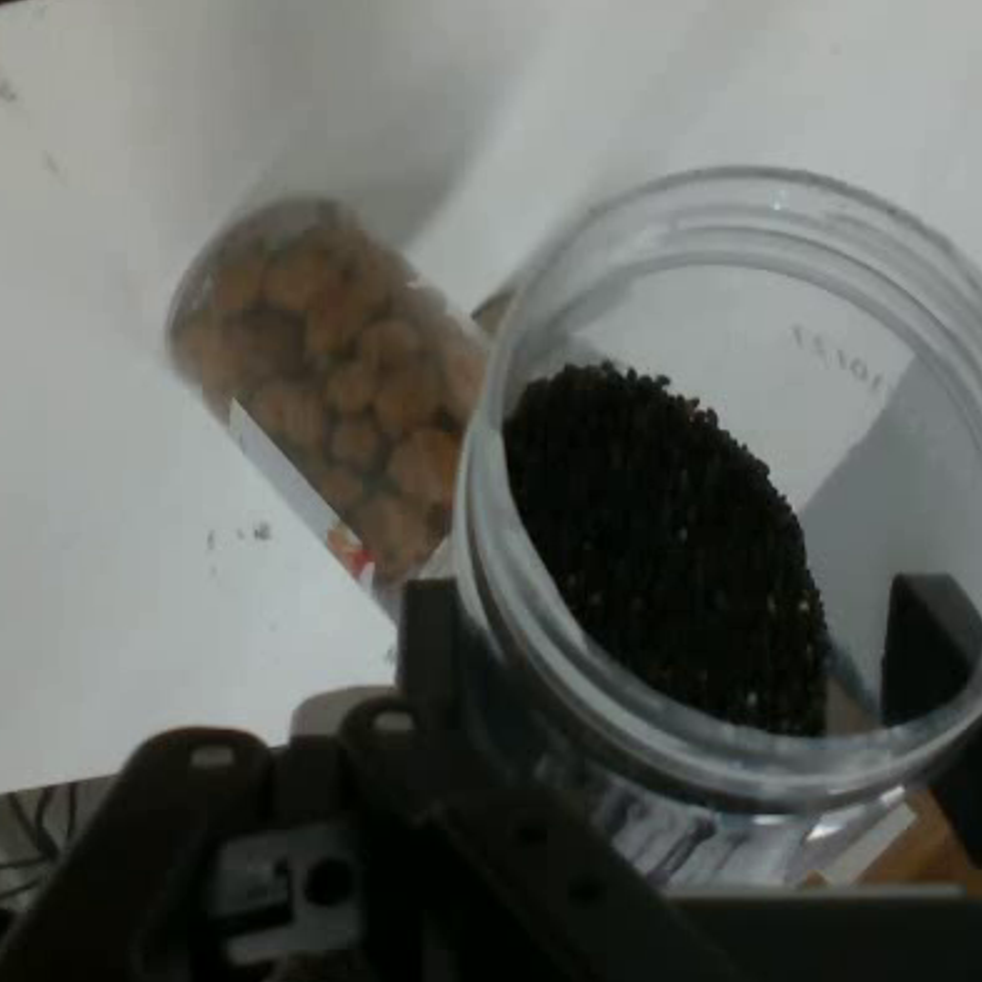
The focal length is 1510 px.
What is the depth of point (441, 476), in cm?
33.3
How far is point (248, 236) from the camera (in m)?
0.370
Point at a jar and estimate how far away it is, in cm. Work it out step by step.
Location: (338, 368)
Edges: (260, 468), (435, 294)
Span in the image = √((435 - 260)² + (468 - 294)²) = 247 px
True span ≈ 6.0 cm
Depth = focal length × true span / span in the image = 1510 × 6.0 / 247 = 36.7 cm
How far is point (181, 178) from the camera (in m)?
0.350
